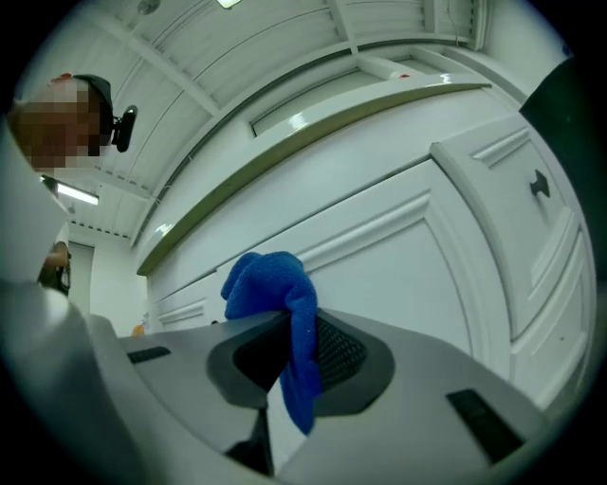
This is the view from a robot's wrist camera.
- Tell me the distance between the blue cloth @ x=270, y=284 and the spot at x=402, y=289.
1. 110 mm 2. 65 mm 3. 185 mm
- 1
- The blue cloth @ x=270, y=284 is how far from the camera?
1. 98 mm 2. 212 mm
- 1
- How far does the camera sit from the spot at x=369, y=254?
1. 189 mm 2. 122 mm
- 2
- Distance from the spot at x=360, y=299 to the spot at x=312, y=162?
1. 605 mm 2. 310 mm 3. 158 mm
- 3
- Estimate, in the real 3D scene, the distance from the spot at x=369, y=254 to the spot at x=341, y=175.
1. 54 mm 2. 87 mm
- 2
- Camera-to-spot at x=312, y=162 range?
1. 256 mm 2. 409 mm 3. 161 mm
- 3
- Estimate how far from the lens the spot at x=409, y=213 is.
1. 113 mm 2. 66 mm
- 1
